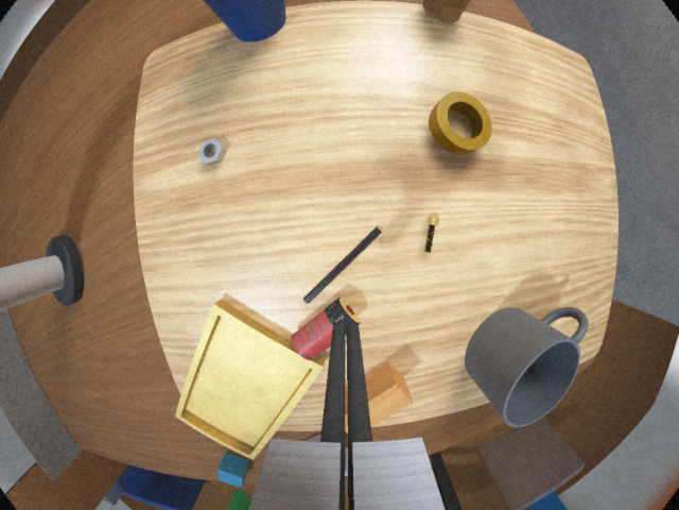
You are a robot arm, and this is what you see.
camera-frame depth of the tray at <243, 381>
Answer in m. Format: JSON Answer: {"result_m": 0.212}
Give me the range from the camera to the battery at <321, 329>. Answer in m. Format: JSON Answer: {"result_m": 0.180}
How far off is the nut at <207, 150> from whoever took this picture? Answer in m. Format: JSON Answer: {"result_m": 0.180}
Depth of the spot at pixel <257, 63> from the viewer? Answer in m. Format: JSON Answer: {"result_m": 0.172}
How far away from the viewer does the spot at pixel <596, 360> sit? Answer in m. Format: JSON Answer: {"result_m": 1.063}
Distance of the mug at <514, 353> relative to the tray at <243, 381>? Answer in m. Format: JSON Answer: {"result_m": 0.236}
